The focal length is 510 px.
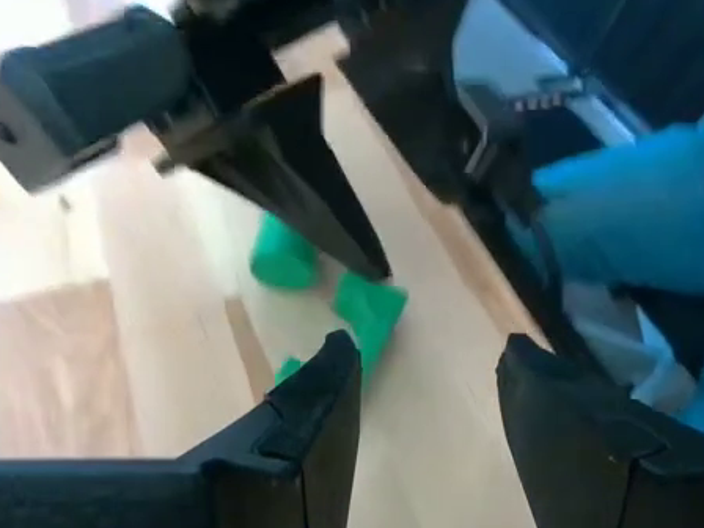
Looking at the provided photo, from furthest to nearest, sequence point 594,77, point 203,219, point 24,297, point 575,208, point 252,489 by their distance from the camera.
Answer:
1. point 594,77
2. point 575,208
3. point 203,219
4. point 24,297
5. point 252,489

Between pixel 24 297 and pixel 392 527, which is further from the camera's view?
pixel 24 297

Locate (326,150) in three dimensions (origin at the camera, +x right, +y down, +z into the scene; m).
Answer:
(-0.007, -0.033, 0.149)

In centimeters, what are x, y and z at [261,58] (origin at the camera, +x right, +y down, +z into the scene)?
(-2.5, -5.8, 14.5)

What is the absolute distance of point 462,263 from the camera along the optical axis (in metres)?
0.27

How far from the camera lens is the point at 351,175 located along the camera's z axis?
29.5 centimetres

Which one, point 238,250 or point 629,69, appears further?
point 629,69

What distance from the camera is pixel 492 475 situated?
0.20 metres

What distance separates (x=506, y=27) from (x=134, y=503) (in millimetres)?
2455

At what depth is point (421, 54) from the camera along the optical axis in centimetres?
17.8

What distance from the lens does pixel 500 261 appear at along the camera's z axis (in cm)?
27.2

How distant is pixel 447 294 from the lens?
0.835 ft

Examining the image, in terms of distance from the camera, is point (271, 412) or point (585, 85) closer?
point (271, 412)

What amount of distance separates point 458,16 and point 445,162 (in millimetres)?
52

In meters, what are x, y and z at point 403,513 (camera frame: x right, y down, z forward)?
(0.020, 0.095, 0.191)

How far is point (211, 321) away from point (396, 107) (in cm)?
12.0

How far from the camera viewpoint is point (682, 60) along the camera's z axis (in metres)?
1.64

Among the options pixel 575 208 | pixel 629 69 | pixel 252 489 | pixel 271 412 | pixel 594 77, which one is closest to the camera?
pixel 252 489

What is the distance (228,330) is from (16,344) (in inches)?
3.20

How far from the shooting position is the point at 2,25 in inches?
12.65

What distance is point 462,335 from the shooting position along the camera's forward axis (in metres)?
0.24

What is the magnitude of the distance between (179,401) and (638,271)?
71.0 cm

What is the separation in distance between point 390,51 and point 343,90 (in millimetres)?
163
